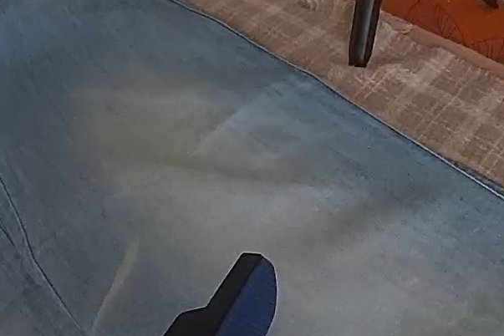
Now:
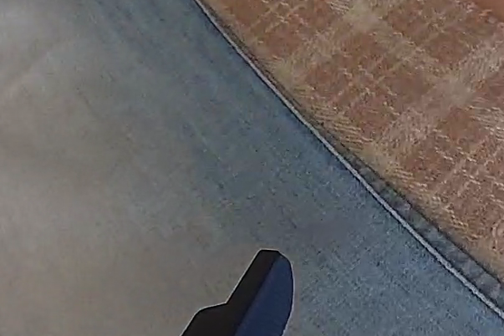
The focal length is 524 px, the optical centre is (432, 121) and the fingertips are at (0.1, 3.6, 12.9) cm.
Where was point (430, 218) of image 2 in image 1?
[483, 176]
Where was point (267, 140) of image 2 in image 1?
[386, 150]
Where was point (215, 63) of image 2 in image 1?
[343, 116]
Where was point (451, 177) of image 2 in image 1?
[488, 157]
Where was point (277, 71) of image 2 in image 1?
[381, 116]
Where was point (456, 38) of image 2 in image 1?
[474, 89]
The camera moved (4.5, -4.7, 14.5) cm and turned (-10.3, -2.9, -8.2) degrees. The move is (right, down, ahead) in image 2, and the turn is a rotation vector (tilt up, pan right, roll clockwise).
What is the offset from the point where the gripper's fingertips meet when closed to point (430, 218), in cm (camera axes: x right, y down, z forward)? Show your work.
Same point in image 1: (483, 176)
Lens distortion: small
Without the rotation = (483, 176) rotated by (10.3, 2.9, 8.2) degrees = (508, 91)
Disparity in y = 91 - 218 = -127 px
Pixels from centre = 91 - 121 = -30 px
Depth = (focal length * move down - pixels from centre * move ahead) / disparity = (524 * (-4.7) - (-30) * 14.5) / (-127) = (-2462.8 - (-435)) / (-127) = -2027.8 / (-127) = 16.0 cm
Right of the camera = (x - centre x) * depth / focal length = (430 - 432) * 16.0 / 524 = -0.1 cm
Down from the camera = (y - centre y) * depth / focal length = (218 - 121) * 16.0 / 524 = 3.0 cm
Offset = (right, down, depth) - fingertips = (-0.1, 3.0, 16.0) - (0.1, 3.6, 12.9) = (-0.2, -0.6, 3.1) cm
Would the fingertips close on that exact spot? no
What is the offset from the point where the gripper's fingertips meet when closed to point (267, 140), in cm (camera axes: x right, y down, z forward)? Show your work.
Same point in image 1: (386, 150)
Lens distortion: small
Without the rotation = (386, 150) rotated by (10.3, 2.9, 8.2) degrees = (415, 51)
Disparity in x = 415 - 267 = 148 px
Pixels from centre = 415 - 432 = -17 px
Depth = (focal length * move right - pixels from centre * move ahead) / disparity = (524 * 4.5 - (-17) * 14.5) / 148 = (2358 - (-246.5)) / 148 = 2604.5 / 148 = 17.6 cm
Right of the camera: about -5.8 cm
Down from the camera: about 0.7 cm
Offset = (right, down, depth) - fingertips = (-5.8, 0.7, 17.6) - (0.1, 3.6, 12.9) = (-5.9, -2.9, 4.7) cm
Would the fingertips close on that exact spot? no
